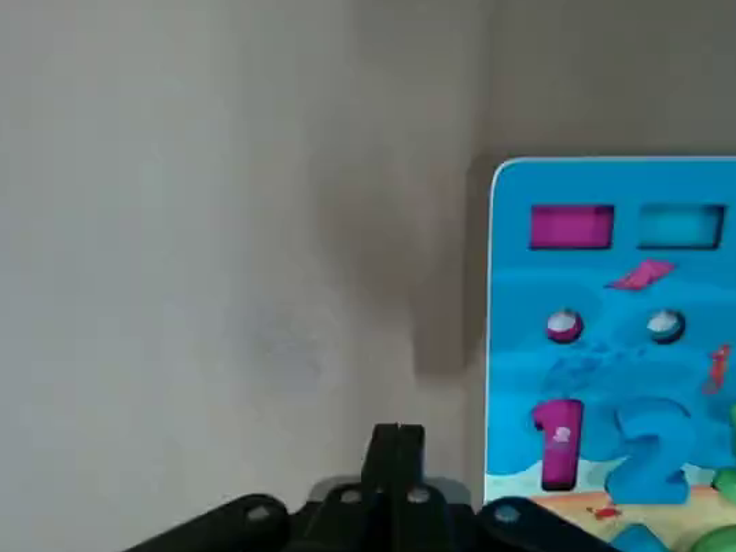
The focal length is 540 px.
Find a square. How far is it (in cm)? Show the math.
Location: (559, 225)
Edges: (532, 227), (611, 227)
Size in the image = 611 − 532 = 79 px
Physical size ≈ 2.4 cm
Depth = focal length × physical size / size in the image = 540 × 2.4 / 79 = 16.4 cm
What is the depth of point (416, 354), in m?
0.18
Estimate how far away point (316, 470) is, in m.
0.20
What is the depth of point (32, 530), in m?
0.22
